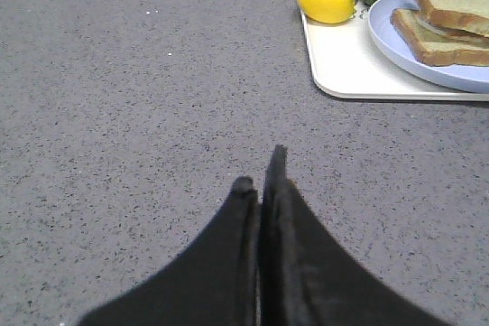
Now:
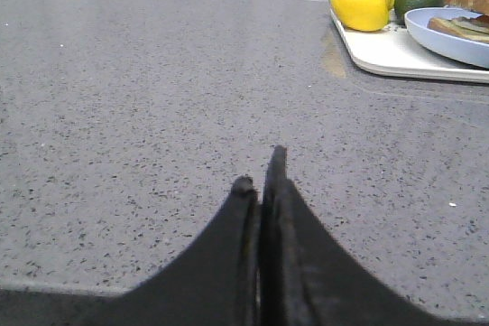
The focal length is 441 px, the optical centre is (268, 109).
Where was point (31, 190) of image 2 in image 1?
[27, 303]
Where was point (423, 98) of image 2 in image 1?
[374, 131]
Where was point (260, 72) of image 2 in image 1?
[224, 104]
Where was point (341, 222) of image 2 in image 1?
hidden
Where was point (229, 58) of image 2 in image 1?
[195, 83]
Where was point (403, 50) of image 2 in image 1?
[365, 54]
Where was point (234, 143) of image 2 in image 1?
[199, 218]
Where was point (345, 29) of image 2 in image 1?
[311, 23]
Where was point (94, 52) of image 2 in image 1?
[61, 88]
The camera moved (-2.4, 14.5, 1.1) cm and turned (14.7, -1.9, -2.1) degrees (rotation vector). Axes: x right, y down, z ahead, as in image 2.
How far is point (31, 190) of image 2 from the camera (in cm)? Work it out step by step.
Match in image 1: (27, 303)
Lens distortion: small
Corrected for the turn = (27, 303) rotated by (-14.7, 1.9, 2.1) degrees = (-2, 442)
Shift in y = 442 − 190 = 252 px
Pixels from centre = 442 − 109 = 333 px
Depth = (focal length × move down − pixels from centre × move ahead) ÷ shift = (441 × 14.5 − 333 × 1.1) ÷ 252 = (6394.5 − 366.3) ÷ 252 = 6028.2 ÷ 252 = 23.9 cm
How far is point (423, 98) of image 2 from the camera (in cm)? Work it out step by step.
Match in image 1: (374, 131)
Lens distortion: small
Corrected for the turn = (374, 131) rotated by (-14.7, 1.9, 2.1) degrees = (392, 254)
Shift in y = 254 − 98 = 156 px
Pixels from centre = 254 − 109 = 145 px
Depth = (focal length × move down − pixels from centre × move ahead) ÷ shift = (441 × 14.5 − 145 × 1.1) ÷ 156 = (6394.5 − 159.5) ÷ 156 = 6235 ÷ 156 = 40.0 cm
